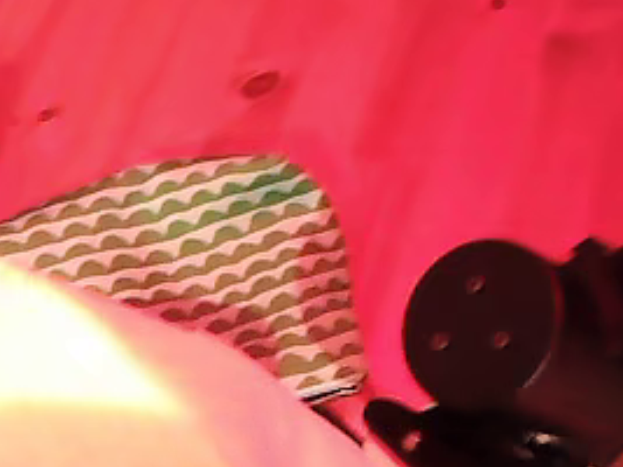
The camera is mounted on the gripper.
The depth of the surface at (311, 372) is 0.573 m.
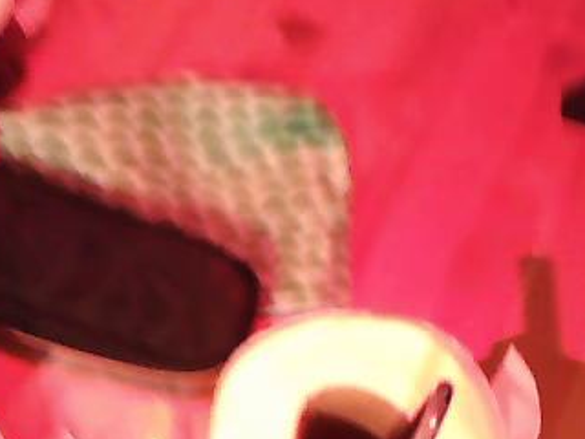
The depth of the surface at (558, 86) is 0.609 m.
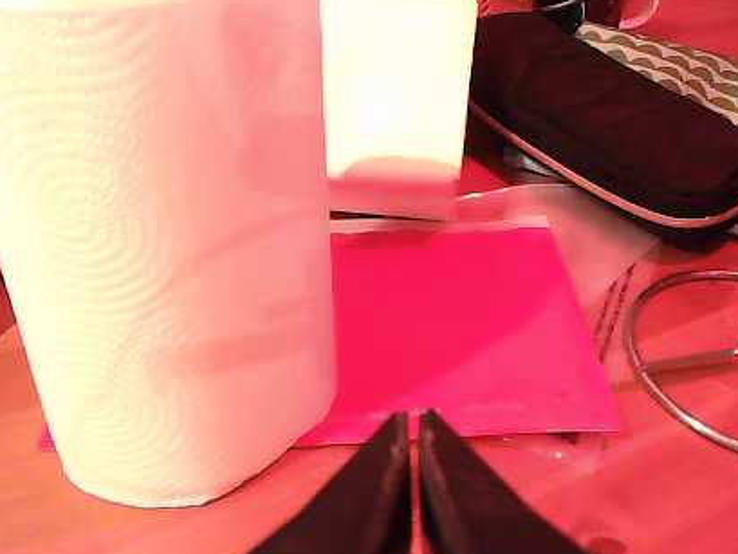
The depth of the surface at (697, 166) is 0.454 m.
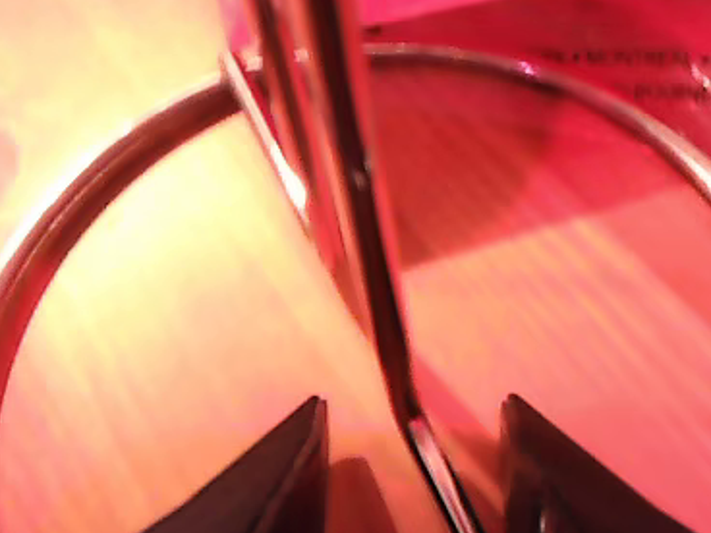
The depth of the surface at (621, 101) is 0.161 m.
